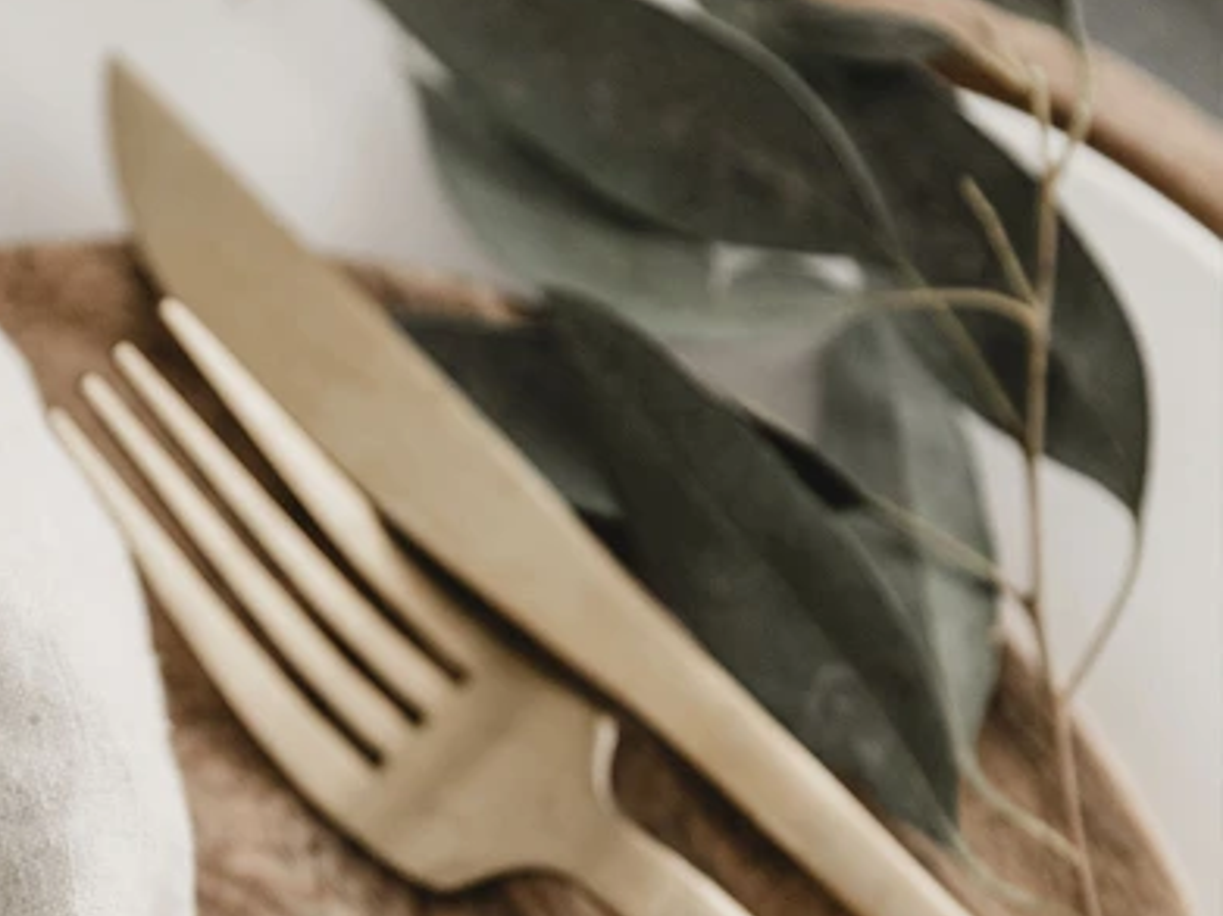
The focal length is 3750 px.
In this image, the depth of the green leaf at 602,73 is roughly 15.3 in.
Measured end to end, the fork tine at 223,642 is approximately 2.0 in.
The direct distance between the thin plant stem at 1033,561 and the green leaf at 602,73 works out to 2.7 in.
